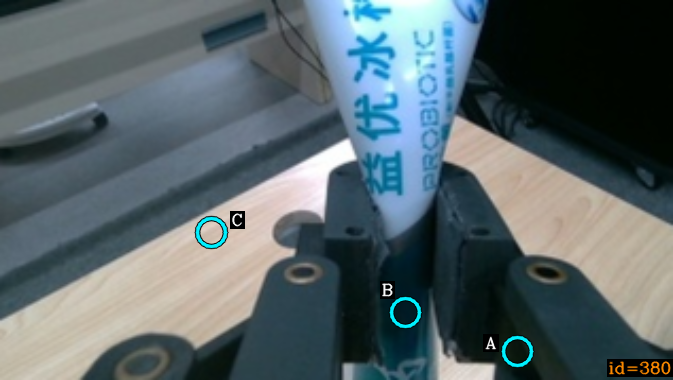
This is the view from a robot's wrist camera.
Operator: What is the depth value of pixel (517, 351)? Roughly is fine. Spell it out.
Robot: seventy-one millimetres
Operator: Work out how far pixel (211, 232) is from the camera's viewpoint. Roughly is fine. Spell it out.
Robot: four hundred sixty millimetres
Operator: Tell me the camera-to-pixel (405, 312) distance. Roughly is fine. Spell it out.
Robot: ninety-five millimetres
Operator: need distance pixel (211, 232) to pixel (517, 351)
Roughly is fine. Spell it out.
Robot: four hundred seventeen millimetres
